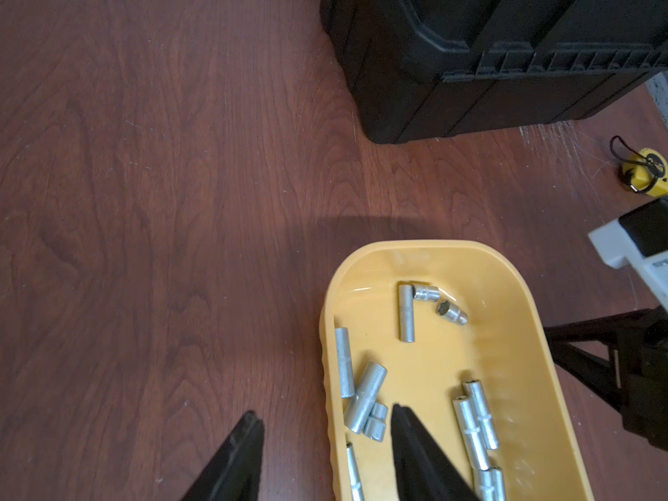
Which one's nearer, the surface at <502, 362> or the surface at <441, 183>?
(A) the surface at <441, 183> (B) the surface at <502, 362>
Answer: (B) the surface at <502, 362>
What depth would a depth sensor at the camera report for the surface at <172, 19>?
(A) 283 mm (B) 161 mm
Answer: (A) 283 mm
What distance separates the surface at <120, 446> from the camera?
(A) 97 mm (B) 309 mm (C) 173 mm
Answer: (C) 173 mm
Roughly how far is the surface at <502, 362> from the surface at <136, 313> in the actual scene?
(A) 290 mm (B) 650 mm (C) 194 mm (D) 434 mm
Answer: (A) 290 mm
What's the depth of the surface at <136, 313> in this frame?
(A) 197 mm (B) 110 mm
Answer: (A) 197 mm
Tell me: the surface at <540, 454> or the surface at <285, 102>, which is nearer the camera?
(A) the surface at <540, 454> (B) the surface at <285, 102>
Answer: (A) the surface at <540, 454>
